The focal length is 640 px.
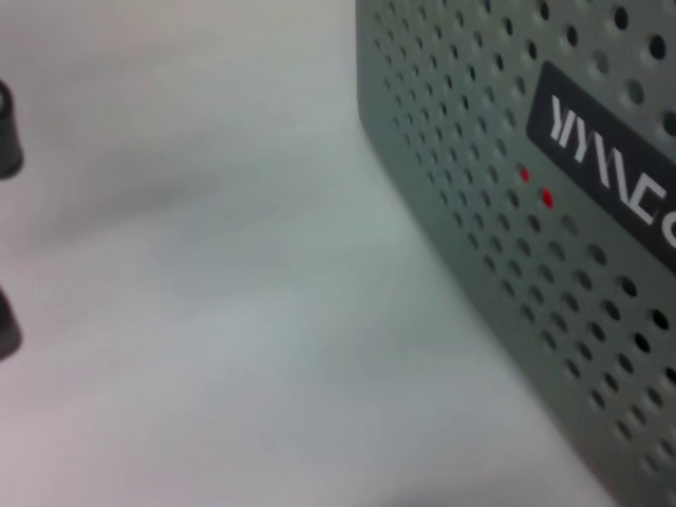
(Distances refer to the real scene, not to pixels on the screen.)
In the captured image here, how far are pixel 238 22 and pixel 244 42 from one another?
1.8 cm

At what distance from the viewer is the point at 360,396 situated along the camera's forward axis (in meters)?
0.22

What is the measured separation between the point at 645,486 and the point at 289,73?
0.24 m

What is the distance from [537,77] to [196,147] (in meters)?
0.18

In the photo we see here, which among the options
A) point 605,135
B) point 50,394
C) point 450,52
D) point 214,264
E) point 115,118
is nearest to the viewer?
point 605,135

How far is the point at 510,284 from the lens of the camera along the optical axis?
0.20m

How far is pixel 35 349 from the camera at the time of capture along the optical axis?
0.23 meters

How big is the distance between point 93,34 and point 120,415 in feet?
0.72

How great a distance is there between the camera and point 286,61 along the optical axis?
0.33 meters

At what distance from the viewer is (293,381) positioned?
0.734 ft

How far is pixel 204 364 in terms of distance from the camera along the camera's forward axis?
0.23 metres

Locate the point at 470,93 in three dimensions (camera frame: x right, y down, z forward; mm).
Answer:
(37, -47, 187)

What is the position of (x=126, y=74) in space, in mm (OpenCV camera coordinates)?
(-109, -91, 322)

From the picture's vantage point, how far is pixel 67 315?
0.787ft

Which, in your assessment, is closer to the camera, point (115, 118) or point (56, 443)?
point (56, 443)

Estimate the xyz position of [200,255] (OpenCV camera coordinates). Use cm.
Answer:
(-5.8, -0.1, 25.6)

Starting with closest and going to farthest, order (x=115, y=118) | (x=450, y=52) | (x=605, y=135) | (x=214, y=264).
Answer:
(x=605, y=135), (x=450, y=52), (x=214, y=264), (x=115, y=118)

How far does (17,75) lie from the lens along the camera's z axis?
32.1cm

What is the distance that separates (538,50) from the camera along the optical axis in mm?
151

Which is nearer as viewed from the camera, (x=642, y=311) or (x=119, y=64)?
(x=642, y=311)

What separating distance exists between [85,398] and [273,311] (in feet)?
0.23

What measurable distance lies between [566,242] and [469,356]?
0.07m
